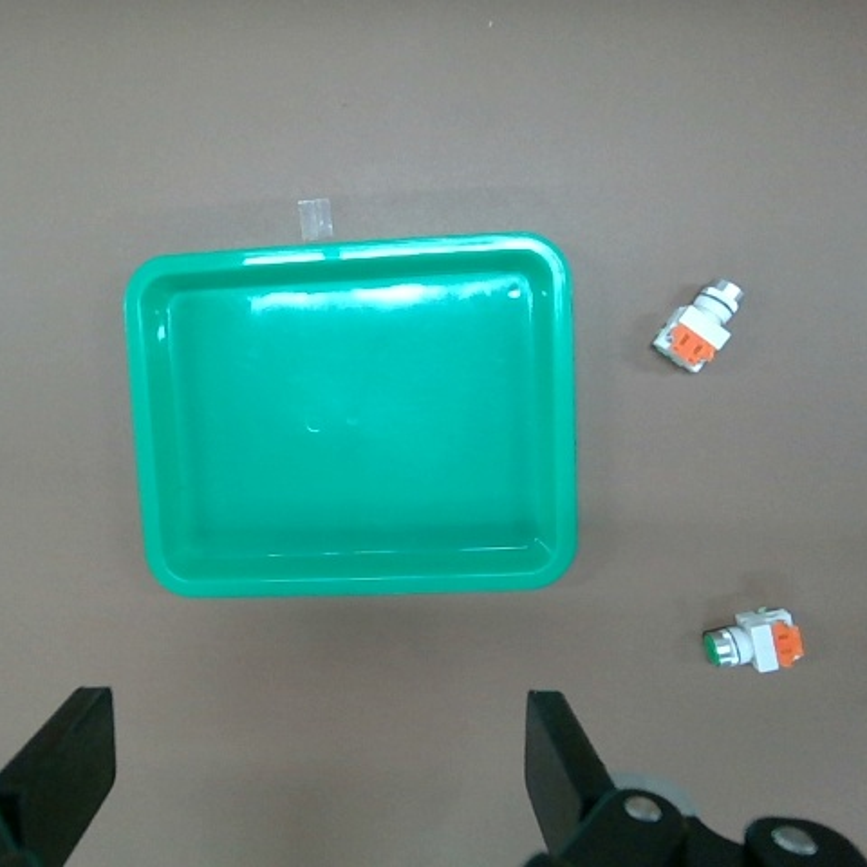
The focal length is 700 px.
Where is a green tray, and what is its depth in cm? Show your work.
Location: (354, 407)
Edge pixels: (136, 430), (573, 408)
Span in pixels = √((573 - 136)² + (430 - 408)²) = 438 px
Physical span ≈ 32.8 cm
Depth = focal length × physical span / span in pixels = 700 × 32.8 / 438 = 52.4 cm
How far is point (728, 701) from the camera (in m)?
0.555
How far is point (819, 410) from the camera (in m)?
0.525
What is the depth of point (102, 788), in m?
0.142
